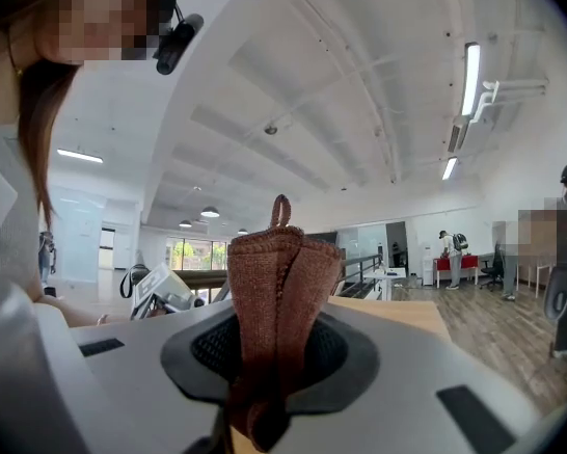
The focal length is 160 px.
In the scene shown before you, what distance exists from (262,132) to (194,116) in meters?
1.592

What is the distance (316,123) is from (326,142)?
79.2cm

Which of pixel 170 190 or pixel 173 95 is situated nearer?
pixel 173 95

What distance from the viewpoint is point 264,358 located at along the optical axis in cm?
7.7

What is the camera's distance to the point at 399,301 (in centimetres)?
98.6

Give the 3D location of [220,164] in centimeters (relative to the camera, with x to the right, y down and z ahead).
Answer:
(-197.7, -197.7, 451.0)

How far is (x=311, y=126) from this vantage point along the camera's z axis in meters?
3.124

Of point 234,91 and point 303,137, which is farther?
point 303,137

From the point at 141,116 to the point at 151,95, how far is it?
2.433 ft

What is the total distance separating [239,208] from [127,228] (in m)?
5.885

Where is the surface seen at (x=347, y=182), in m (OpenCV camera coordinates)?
(2.605, -1.790, 6.020)

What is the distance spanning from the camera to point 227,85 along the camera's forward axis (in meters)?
2.047

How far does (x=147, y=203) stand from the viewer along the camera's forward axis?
328.3 centimetres

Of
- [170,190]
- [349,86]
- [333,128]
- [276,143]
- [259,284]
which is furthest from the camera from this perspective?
[170,190]

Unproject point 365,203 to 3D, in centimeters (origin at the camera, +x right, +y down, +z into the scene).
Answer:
(359.7, -102.7, 649.2)

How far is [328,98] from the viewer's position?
233.1cm

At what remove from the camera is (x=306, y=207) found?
7.811m

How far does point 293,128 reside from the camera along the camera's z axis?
3.231 meters

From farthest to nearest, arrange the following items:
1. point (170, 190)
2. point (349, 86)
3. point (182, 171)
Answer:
point (170, 190)
point (182, 171)
point (349, 86)

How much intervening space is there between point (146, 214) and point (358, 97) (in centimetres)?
688.6

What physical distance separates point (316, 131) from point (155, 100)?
352.9 cm

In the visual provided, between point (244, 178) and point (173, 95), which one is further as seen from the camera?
point (244, 178)

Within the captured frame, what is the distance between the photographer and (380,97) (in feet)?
6.875
